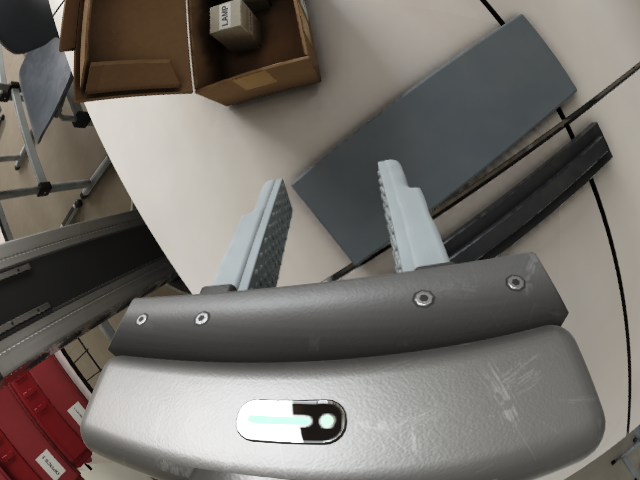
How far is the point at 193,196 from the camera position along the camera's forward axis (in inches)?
13.36

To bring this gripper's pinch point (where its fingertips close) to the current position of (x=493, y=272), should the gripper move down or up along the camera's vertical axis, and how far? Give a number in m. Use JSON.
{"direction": "down", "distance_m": 0.034}

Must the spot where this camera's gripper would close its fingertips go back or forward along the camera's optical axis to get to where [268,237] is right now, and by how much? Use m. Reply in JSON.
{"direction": "back", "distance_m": 0.033}

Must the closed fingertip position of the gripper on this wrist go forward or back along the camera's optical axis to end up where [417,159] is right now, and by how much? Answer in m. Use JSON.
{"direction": "forward", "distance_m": 0.133}

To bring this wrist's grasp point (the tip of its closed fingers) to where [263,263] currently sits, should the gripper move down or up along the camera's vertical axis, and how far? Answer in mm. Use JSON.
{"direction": "down", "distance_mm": 35}

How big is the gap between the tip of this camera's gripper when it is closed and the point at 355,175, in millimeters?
153

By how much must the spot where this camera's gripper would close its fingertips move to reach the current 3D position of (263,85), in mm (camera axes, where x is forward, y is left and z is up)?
(117, 61, 124)

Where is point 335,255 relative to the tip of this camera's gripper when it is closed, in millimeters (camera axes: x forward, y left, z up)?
(179, -10, -43)

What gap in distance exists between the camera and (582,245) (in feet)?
0.917

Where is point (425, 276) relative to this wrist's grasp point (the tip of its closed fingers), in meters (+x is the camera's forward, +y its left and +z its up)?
(-0.087, -0.016, -0.034)

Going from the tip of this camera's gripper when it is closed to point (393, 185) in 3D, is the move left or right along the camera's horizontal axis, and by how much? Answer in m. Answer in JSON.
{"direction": "right", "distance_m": 0.023}

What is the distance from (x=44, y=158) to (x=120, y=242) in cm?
129.6

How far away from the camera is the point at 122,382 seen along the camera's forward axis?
55 mm

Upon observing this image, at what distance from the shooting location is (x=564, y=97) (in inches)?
9.36

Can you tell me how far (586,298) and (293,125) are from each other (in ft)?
1.410

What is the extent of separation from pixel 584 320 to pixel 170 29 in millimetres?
594

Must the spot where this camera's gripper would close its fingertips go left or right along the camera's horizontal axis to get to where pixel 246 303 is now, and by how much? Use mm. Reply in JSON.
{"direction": "left", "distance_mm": 24}

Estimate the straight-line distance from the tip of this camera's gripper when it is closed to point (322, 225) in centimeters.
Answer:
17.4

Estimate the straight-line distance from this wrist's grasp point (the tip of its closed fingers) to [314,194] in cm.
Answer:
15.7

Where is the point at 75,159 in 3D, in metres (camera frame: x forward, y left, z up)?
(1.140, 1.214, 0.400)
